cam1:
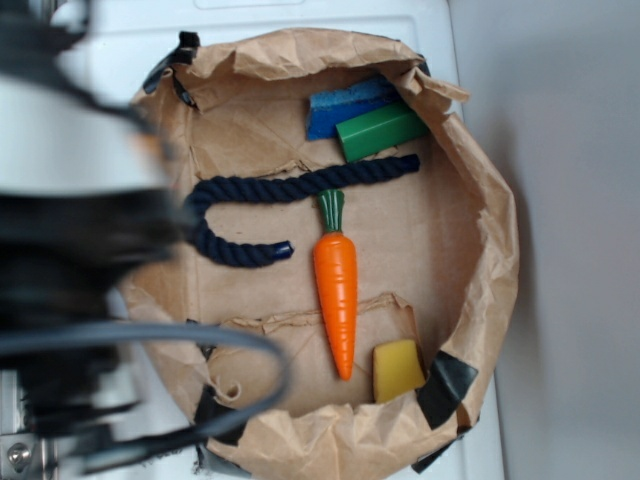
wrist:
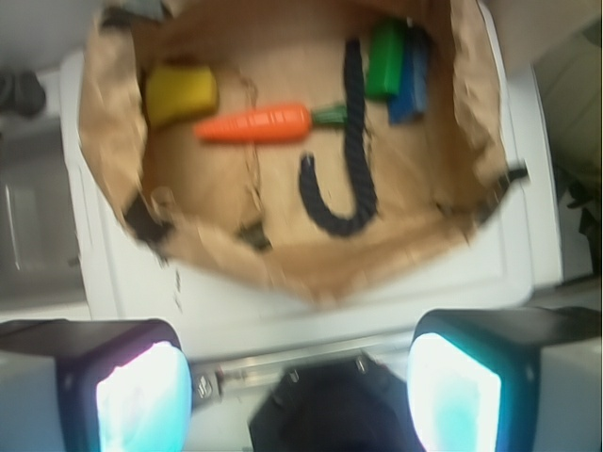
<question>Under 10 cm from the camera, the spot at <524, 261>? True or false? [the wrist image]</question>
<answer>False.</answer>
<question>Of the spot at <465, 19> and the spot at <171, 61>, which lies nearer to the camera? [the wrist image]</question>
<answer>spot at <465, 19></answer>
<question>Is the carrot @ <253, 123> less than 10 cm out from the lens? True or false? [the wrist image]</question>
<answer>False.</answer>
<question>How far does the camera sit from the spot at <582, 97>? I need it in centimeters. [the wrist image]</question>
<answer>36.8</answer>
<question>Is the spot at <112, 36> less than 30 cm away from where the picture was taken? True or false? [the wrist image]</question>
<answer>True.</answer>
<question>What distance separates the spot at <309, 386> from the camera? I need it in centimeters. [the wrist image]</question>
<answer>25.6</answer>
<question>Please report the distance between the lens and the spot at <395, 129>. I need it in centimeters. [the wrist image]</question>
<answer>27.3</answer>
